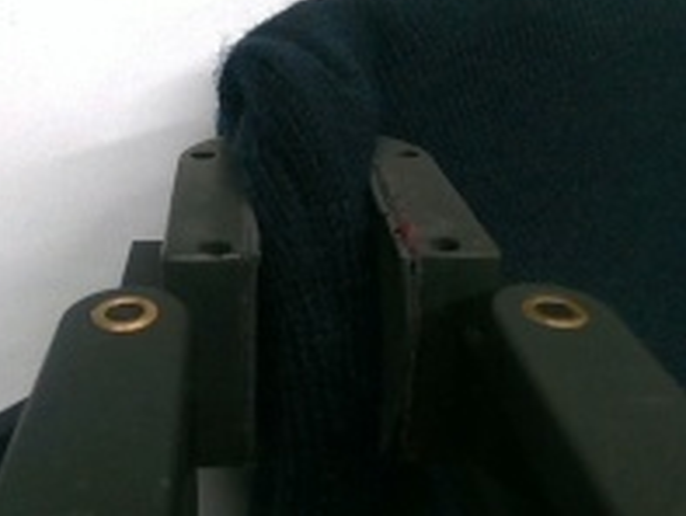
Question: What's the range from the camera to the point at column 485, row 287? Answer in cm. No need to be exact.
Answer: 9

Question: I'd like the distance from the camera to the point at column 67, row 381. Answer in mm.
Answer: 64

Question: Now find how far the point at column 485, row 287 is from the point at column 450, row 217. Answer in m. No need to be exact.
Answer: 0.01

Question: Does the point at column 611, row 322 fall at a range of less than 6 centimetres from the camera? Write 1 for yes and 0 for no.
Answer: 0

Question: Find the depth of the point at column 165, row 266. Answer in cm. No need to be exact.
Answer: 8

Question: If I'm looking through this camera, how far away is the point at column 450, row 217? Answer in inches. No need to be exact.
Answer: 4

